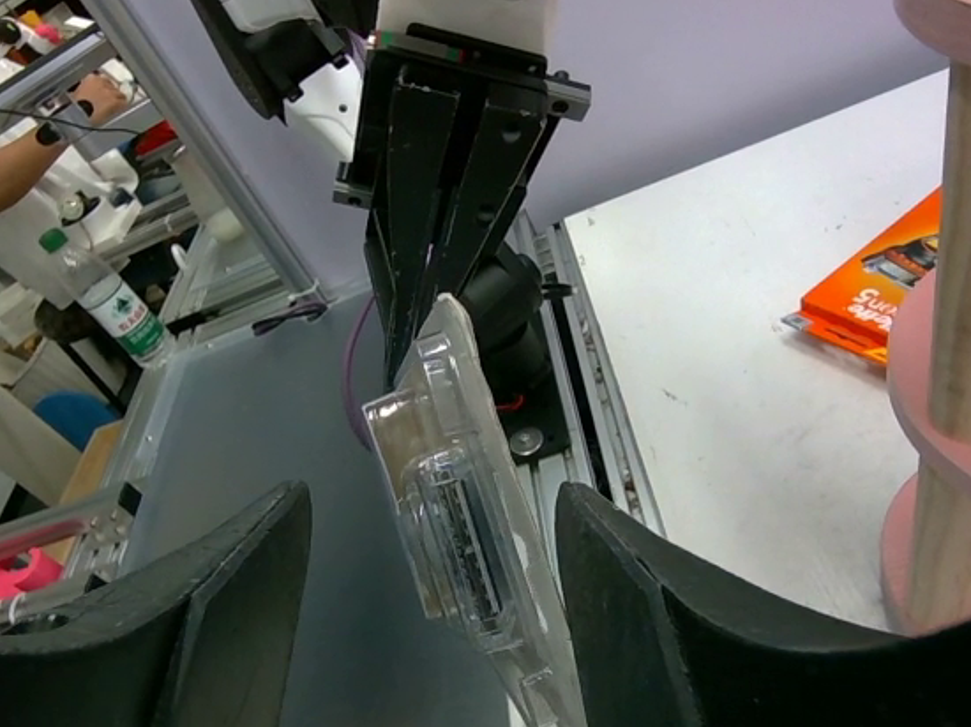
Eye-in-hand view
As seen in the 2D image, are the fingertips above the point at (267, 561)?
Yes.
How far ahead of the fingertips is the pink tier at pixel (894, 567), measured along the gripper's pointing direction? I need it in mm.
Looks like 95 mm.
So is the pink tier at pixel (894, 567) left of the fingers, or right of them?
Looks like right.
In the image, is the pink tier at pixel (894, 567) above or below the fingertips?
In the image, the pink tier at pixel (894, 567) is below the fingertips.
